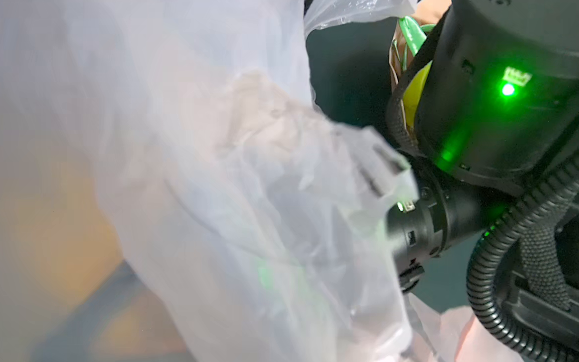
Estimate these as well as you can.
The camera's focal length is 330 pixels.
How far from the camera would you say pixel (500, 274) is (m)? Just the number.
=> 0.128
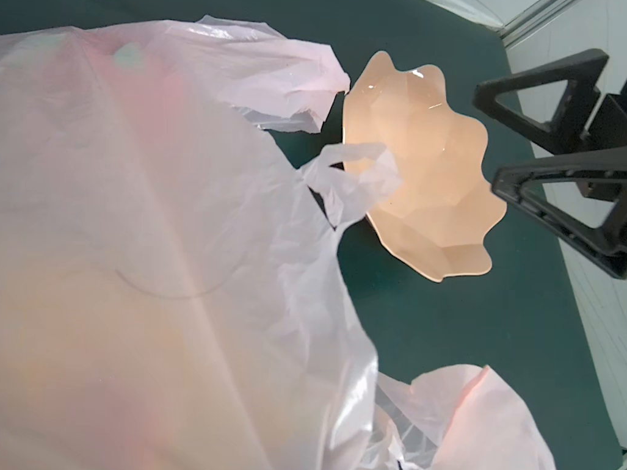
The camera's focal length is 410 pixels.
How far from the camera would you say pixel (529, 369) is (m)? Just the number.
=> 0.551
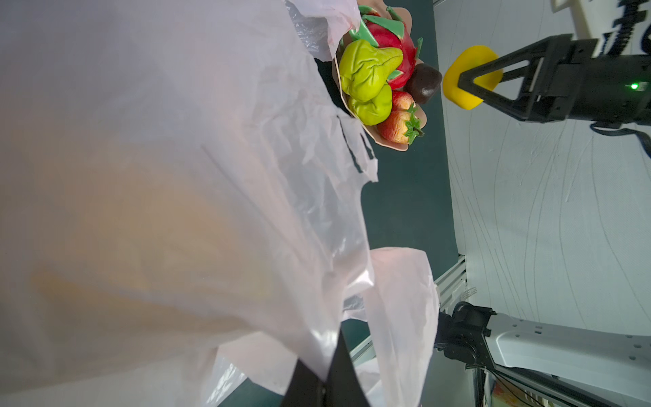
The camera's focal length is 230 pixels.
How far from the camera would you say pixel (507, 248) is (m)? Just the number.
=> 0.605
